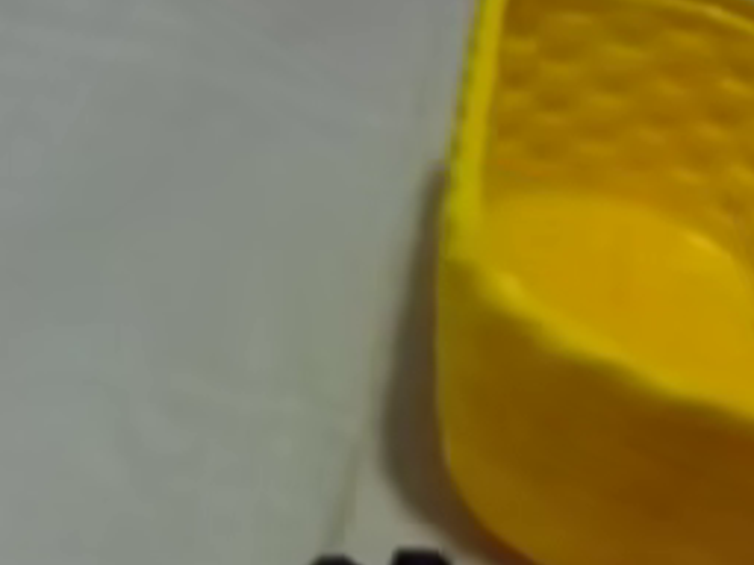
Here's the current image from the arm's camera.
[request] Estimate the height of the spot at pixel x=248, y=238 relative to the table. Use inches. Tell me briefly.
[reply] Measured up from the table, the spot at pixel x=248, y=238 is at 0.0 inches.
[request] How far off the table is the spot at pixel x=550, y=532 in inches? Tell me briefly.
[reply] The spot at pixel x=550, y=532 is 1.0 inches above the table.
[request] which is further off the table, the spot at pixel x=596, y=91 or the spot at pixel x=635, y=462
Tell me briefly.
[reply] The one that's higher is the spot at pixel x=635, y=462.
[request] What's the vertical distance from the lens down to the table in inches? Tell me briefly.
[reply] The lens's height over the table is 11.3 inches.
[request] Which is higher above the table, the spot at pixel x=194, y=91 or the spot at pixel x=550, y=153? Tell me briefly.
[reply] The one that's higher is the spot at pixel x=550, y=153.
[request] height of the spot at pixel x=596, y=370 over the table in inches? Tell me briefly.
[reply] The spot at pixel x=596, y=370 is 4.0 inches above the table.
